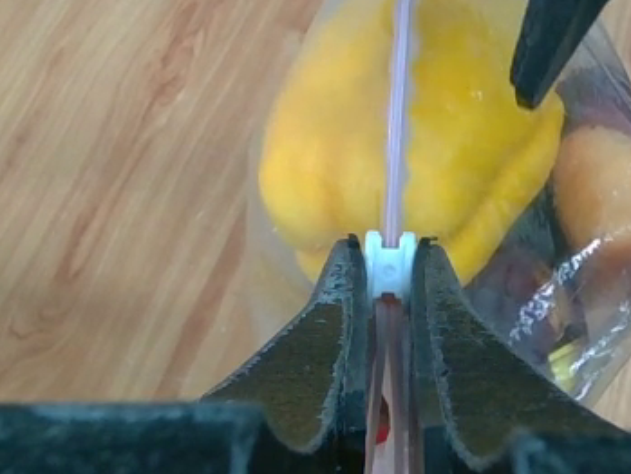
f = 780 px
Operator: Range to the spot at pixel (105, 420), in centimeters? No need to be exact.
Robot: 4 cm
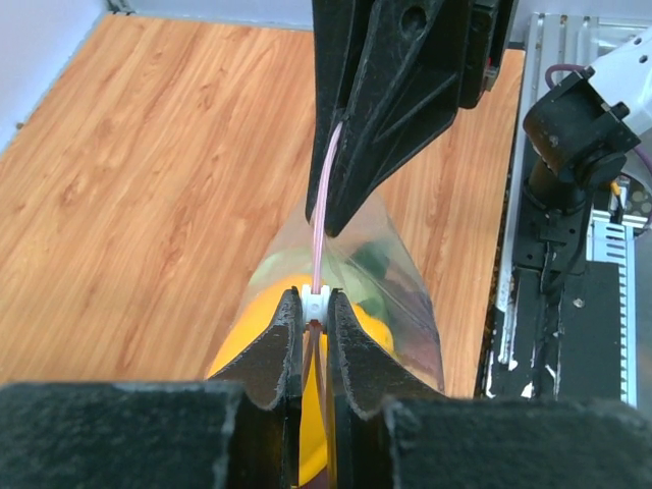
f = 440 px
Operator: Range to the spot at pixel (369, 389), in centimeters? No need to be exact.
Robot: 7 cm
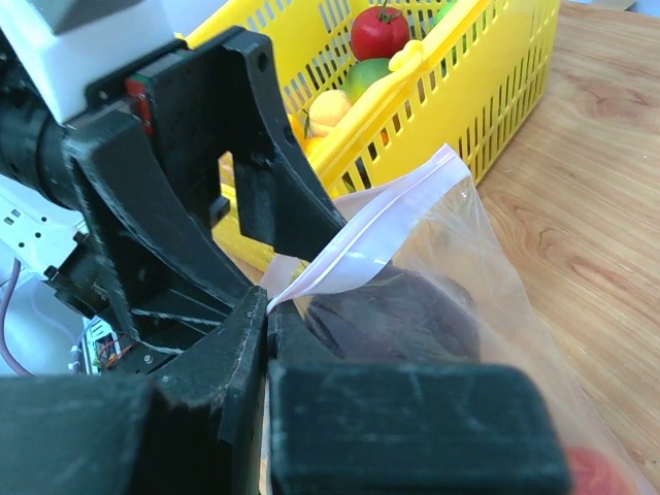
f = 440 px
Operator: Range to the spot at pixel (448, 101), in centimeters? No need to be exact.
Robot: 36 cm
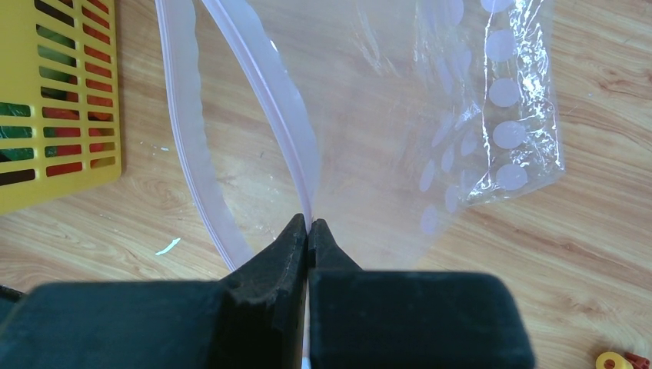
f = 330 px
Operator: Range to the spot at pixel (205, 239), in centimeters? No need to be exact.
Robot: 36 cm
